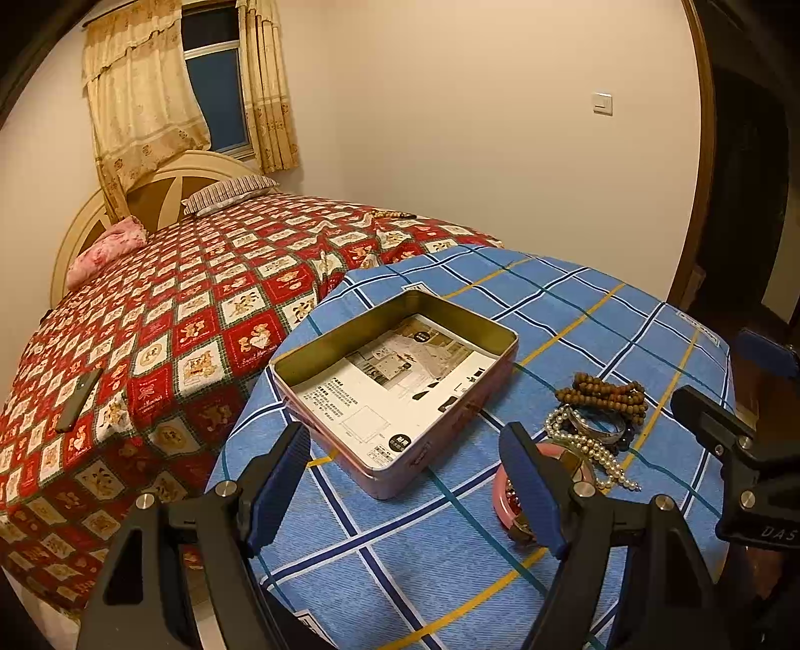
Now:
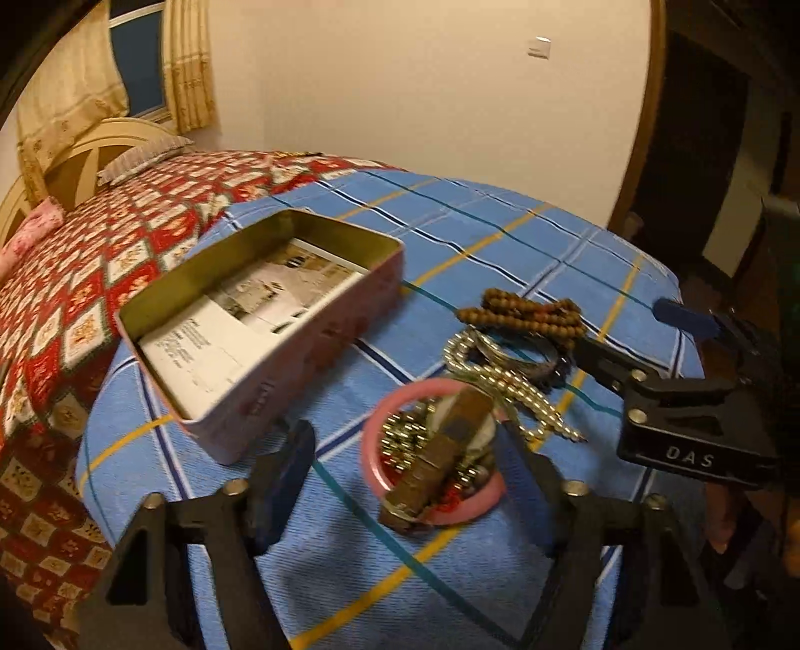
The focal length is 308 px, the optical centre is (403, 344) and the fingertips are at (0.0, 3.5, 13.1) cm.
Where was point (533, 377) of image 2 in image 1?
[607, 443]
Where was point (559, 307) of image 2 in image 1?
[628, 389]
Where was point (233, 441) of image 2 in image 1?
[399, 483]
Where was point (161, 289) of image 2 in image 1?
[308, 351]
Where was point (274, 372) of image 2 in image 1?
[434, 436]
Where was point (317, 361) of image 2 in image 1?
[458, 427]
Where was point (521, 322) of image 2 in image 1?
[601, 401]
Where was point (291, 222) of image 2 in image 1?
[416, 300]
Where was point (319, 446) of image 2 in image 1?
[456, 488]
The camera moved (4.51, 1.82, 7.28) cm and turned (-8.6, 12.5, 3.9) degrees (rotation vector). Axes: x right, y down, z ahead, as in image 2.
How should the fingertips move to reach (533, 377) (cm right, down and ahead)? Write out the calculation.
Match in image 1: (607, 443)
Lens distortion: too large to triangulate
Depth by eye ≈ 17.8 cm
Right of the camera ≈ 8.0 cm
Down from the camera ≈ 2.0 cm
From the fingertips = (right, down, depth) - fingertips = (8.0, 2.0, 17.8) - (0.0, 3.5, 13.1) = (8.0, -1.5, 4.7) cm
Would closing now pinch that exact spot? no
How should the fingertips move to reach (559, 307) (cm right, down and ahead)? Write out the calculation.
Match in image 1: (628, 389)
Lens distortion: too large to triangulate
Depth by eye ≈ 20.3 cm
Right of the camera ≈ 11.4 cm
Down from the camera ≈ -2.7 cm
From the fingertips = (right, down, depth) - fingertips = (11.4, -2.7, 20.3) - (0.0, 3.5, 13.1) = (11.4, -6.2, 7.2) cm
Would closing now pinch that exact spot? no
